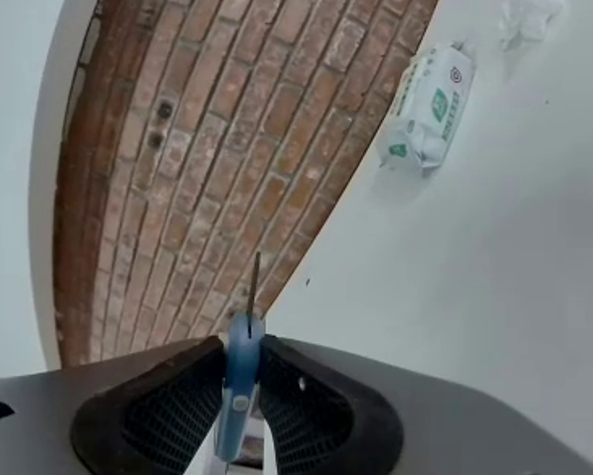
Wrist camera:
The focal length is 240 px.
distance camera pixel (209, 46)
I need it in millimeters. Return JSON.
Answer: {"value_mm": 381}
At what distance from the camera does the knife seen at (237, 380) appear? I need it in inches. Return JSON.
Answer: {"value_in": 3.9}
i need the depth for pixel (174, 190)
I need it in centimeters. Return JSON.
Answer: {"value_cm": 50.4}
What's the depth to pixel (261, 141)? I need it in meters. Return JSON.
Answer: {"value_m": 0.484}
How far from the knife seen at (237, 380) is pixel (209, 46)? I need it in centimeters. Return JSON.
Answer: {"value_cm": 54.2}
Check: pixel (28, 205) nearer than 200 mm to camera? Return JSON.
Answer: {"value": false}
